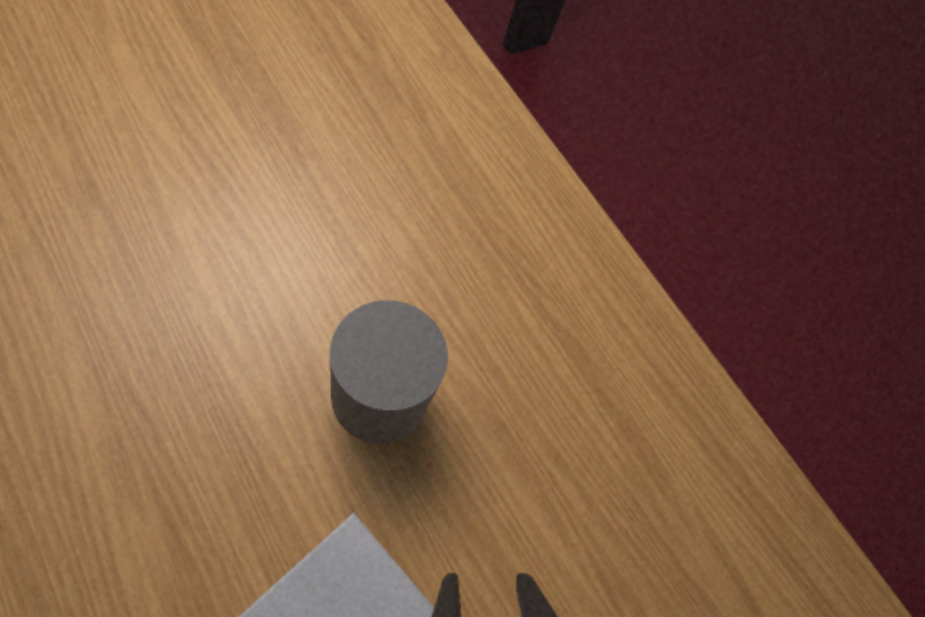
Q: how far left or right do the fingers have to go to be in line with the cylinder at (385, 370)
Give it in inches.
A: Roughly 1.0 inches left for the cylinder at (385, 370).
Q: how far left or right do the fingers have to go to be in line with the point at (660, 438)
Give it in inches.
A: Roughly 3.9 inches right for the point at (660, 438).
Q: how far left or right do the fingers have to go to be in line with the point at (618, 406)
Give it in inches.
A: Roughly 3.2 inches right for the point at (618, 406).
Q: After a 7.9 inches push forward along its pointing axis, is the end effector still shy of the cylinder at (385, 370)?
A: no
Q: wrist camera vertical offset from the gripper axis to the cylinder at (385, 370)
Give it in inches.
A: The cylinder at (385, 370) is 0.4 inches up.
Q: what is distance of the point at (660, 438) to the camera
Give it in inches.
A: Its depth is about 10.5 inches.
